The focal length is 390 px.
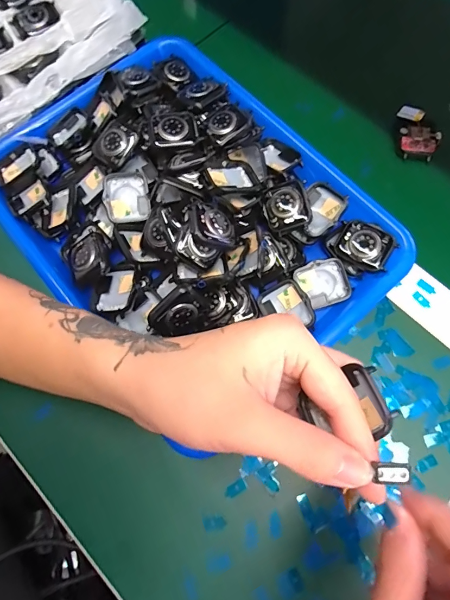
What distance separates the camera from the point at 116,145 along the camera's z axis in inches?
12.99

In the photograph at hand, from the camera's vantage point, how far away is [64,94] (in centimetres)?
35.5

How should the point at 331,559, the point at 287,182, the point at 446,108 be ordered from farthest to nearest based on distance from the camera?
1. the point at 446,108
2. the point at 287,182
3. the point at 331,559

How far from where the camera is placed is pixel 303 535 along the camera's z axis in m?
0.286

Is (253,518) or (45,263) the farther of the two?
(45,263)

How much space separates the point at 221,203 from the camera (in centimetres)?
30.9

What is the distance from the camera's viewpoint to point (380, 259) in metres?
0.312

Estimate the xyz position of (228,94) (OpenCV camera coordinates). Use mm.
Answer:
(4, -192, 347)

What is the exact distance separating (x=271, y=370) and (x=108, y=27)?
1.189 feet

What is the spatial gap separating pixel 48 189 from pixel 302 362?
11.03 inches

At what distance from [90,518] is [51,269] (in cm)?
19.7

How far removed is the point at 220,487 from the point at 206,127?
0.973ft

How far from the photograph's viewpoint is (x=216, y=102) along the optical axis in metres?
0.345

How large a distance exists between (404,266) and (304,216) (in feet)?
0.292

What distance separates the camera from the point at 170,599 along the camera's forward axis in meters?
0.277

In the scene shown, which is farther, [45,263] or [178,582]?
[45,263]

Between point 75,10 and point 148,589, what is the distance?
487 millimetres

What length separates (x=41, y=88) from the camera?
344 millimetres

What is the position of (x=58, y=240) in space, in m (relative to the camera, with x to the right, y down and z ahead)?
(-0.147, -0.053, 0.337)

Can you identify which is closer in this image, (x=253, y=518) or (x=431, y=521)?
(x=431, y=521)

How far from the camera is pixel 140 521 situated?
294 mm

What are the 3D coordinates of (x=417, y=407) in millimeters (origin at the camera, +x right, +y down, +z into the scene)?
(149, 82, 305)

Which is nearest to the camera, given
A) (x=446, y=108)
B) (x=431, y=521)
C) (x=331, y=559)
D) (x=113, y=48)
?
(x=431, y=521)
